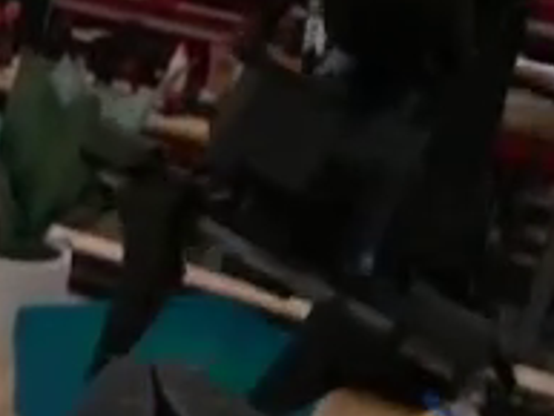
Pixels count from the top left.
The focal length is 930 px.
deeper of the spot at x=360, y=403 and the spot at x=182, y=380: the spot at x=360, y=403
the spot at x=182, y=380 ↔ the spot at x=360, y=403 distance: 684 millimetres
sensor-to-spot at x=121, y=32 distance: 3858 millimetres
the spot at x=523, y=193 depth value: 3354 millimetres
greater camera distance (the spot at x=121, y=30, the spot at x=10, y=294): the spot at x=121, y=30
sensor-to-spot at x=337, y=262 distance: 361 millimetres
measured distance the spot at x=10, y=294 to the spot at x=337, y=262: 358 millimetres
